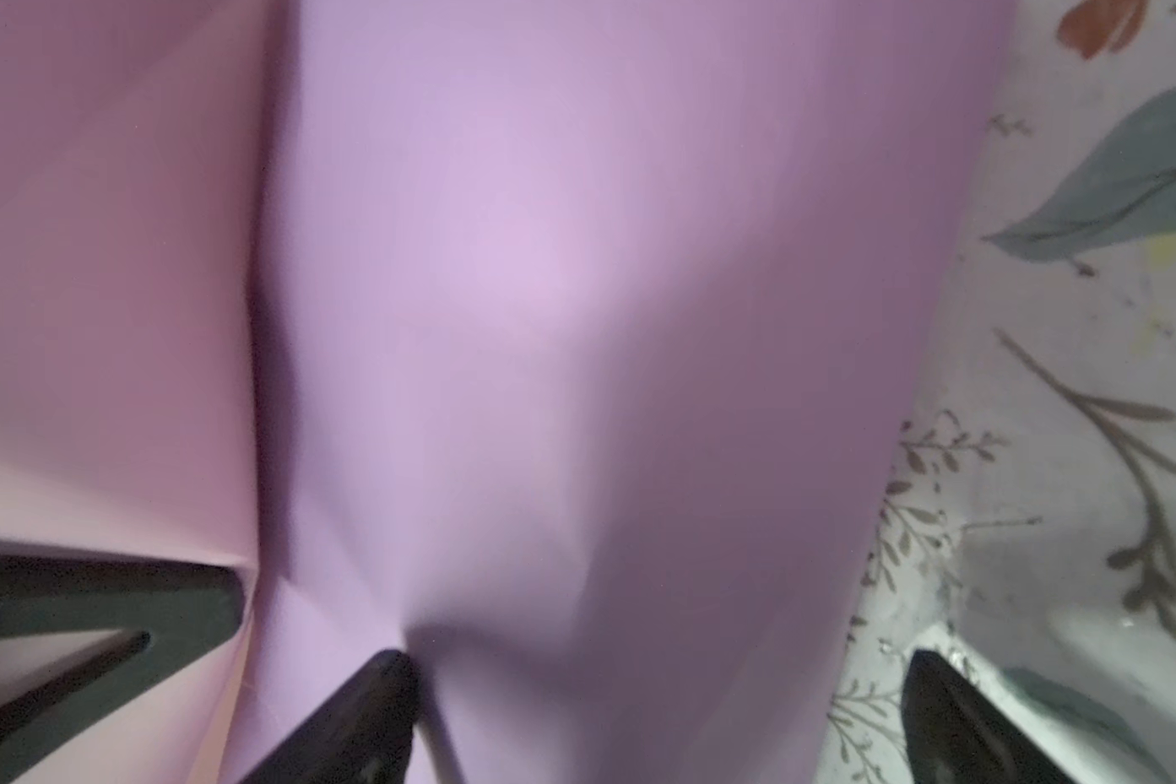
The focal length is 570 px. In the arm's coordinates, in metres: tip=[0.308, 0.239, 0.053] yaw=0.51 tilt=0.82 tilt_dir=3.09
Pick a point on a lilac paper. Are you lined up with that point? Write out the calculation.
Lilac paper: pixel (635, 118)
Spot straight below the gripper: (796, 595)
Gap right in the picture ≈ 0.019 m (as if seen from straight overhead; perspective puts the point's pixel left of the landing spot)
Gap up in the picture ≈ 0.077 m
Picture right, in the arm's axes = (cos(yaw), sin(yaw)) = (cos(0.51), sin(0.51)) = (0.873, 0.488)
Picture up, in the arm's axes = (-sin(yaw), cos(yaw)) = (-0.488, 0.873)
Move = gap right × picture right + gap up × picture up = 0.019 × (0.873, 0.488) + 0.077 × (-0.488, 0.873) = (-0.021, 0.076) m
Target = tip + move = (0.308, 0.239) + (-0.021, 0.076) = (0.287, 0.315) m
Length of the move = √((-0.021)² + 0.076²) = 0.079 m
Lined up (within 0.02 m)? 0.079 ≥ 0.02, so no
